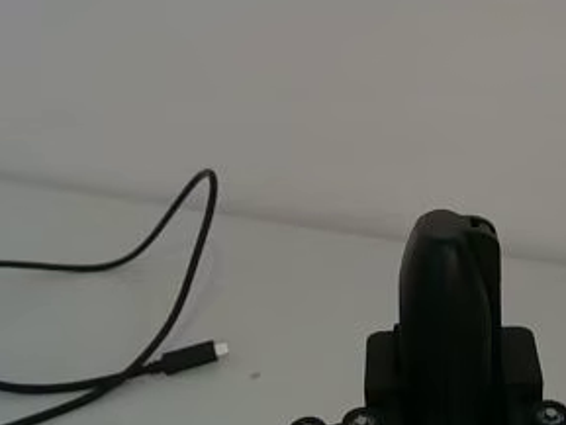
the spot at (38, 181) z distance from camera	26 in
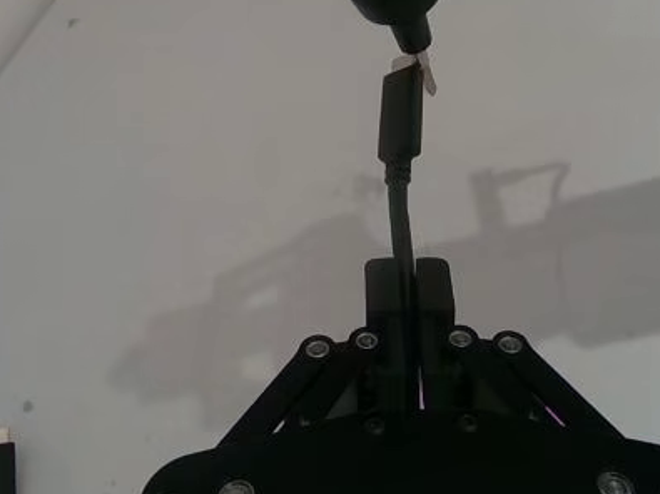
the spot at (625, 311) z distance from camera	11 in
